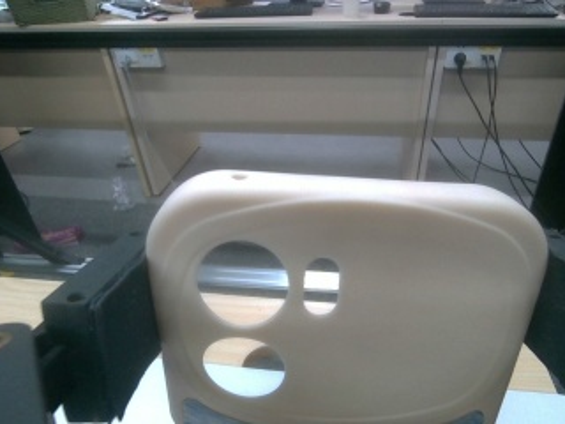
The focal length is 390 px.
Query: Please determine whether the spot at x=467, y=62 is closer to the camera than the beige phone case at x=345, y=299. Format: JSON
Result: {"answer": false}
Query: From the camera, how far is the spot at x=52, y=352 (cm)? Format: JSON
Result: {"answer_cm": 6.4}
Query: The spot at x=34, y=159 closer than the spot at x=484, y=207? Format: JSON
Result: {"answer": false}
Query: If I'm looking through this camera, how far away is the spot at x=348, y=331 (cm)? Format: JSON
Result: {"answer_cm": 8.1}
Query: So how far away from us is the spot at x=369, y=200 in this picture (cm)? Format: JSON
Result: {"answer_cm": 7.2}
